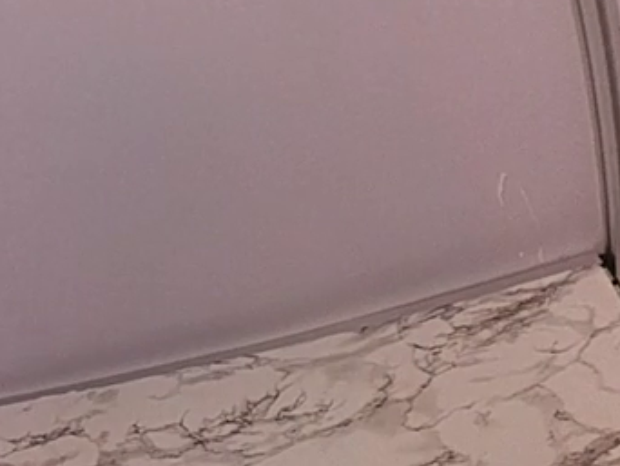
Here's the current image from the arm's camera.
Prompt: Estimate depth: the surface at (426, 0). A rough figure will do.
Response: 19 in or so.

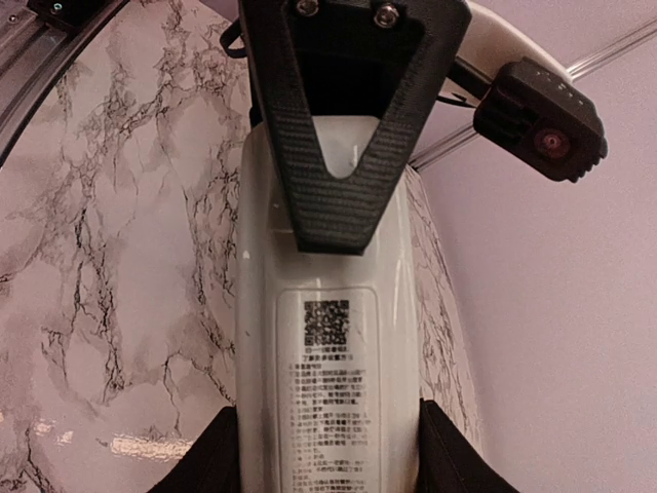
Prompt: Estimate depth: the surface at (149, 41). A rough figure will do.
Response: 13 in or so.

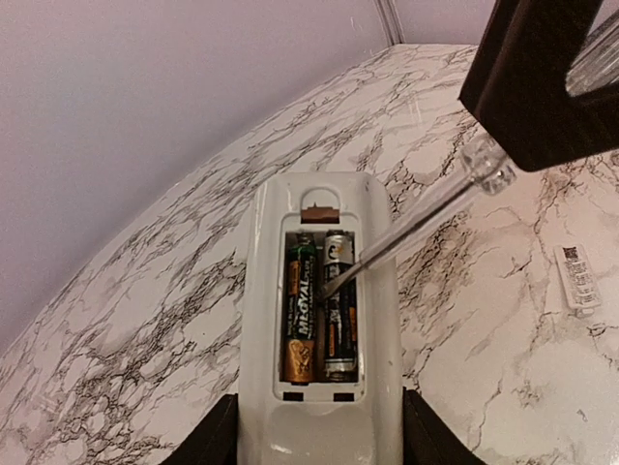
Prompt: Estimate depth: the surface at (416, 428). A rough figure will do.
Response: 3 in or so.

